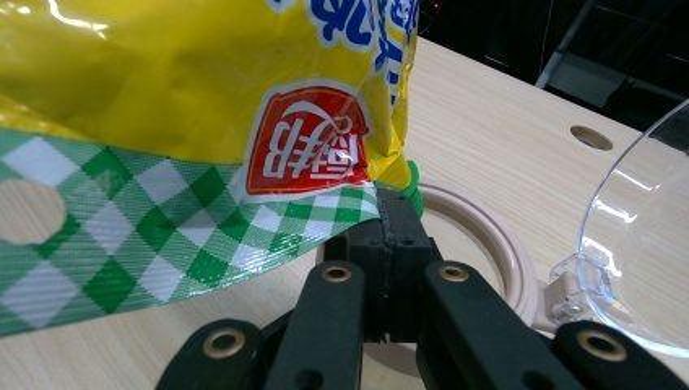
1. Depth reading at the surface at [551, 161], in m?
Approx. 0.364 m.
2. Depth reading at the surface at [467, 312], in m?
Approx. 0.060 m.
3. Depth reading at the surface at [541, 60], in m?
Approx. 1.633 m.
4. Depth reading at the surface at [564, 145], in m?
Approx. 0.395 m.
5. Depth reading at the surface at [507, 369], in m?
Approx. 0.049 m.
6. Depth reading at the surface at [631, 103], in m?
Approx. 1.042 m.
